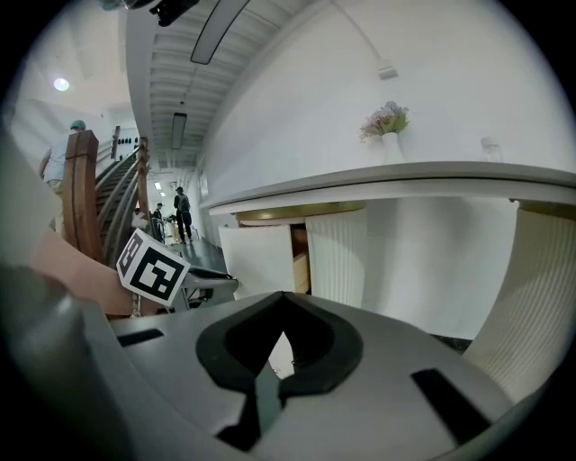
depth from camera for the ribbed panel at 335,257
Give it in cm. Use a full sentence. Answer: From the viewpoint of this photo, the ribbed panel at 335,257 is 26.8 centimetres away.
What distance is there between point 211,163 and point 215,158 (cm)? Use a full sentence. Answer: Going straight from point 211,163 to point 215,158 covers 25.9 centimetres.
